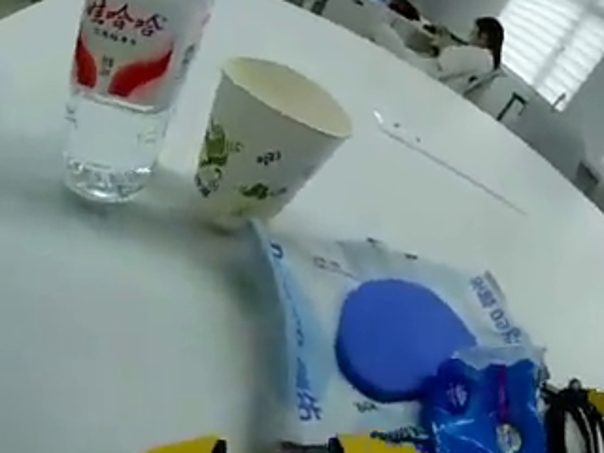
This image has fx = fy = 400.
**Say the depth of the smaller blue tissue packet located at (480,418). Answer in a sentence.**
The distance between the lens and the smaller blue tissue packet located at (480,418) is 18.6 centimeters.

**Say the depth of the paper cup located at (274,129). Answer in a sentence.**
The distance between the lens and the paper cup located at (274,129) is 16.9 centimeters.

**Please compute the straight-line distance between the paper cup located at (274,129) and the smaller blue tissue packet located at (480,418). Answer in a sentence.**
The distance from the paper cup located at (274,129) to the smaller blue tissue packet located at (480,418) is 18.3 centimeters.

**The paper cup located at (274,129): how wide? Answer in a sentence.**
The span of the paper cup located at (274,129) from edge to edge is 6.0 centimeters.

